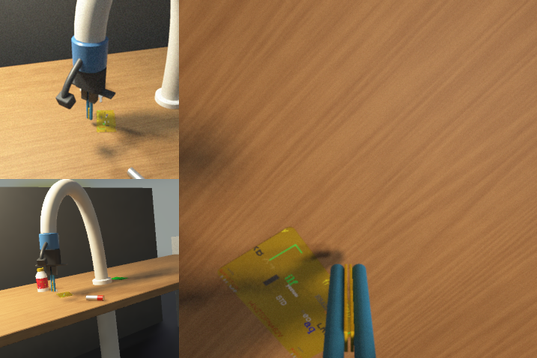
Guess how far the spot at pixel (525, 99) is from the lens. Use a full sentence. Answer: The spot at pixel (525, 99) has a depth from the camera of 142 millimetres.
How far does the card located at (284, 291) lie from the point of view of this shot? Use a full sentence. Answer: The picture puts the card located at (284, 291) at a depth of 161 millimetres.
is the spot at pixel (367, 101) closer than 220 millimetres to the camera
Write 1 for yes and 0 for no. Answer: 1
